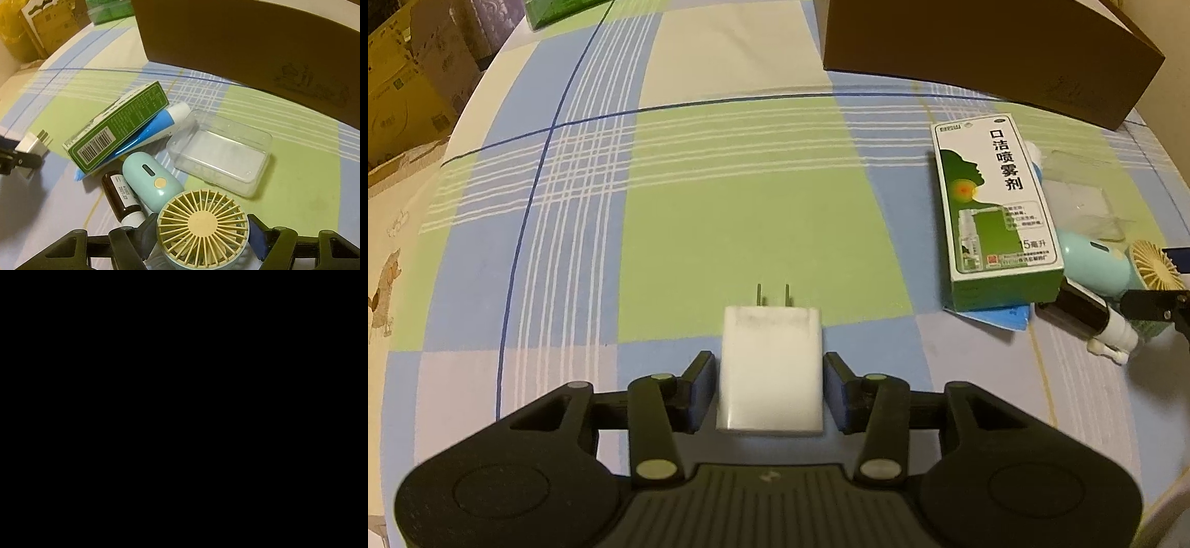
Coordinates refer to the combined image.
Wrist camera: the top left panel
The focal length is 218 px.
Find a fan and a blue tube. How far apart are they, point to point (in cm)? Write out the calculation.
Fan: at (202, 224), depth ≈ 12.7 cm
Blue tube: at (159, 124), depth ≈ 21.0 cm
Offset in the image plane ≈ 8.7 cm
Depth offset = 21.0 − 12.7 = 8.3 cm
Distance = √(offset in the image plane² + depth offset²) = √(8.7² + 8.3²) = 12.0 cm
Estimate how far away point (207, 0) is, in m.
0.188
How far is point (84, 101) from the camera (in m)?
0.290
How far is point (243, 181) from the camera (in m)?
0.197
